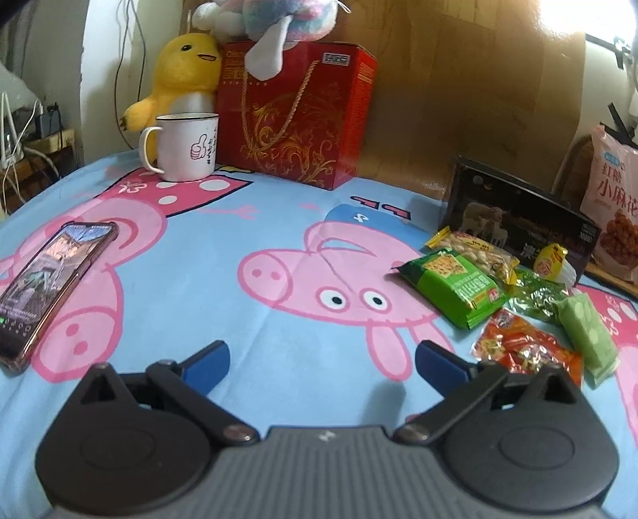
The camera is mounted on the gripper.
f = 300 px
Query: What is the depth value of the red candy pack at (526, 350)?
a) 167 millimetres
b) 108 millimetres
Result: a
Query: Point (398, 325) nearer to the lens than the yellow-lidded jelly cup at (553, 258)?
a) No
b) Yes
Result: b
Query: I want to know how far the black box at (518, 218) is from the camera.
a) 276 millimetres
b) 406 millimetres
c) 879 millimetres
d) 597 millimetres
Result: a
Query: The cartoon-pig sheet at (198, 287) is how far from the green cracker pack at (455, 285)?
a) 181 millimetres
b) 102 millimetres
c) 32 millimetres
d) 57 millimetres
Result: a
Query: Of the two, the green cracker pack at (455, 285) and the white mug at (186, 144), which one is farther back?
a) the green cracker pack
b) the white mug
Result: b
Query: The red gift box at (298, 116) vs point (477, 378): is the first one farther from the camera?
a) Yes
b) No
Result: a
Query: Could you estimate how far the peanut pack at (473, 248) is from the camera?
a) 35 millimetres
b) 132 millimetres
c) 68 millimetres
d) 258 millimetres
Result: d
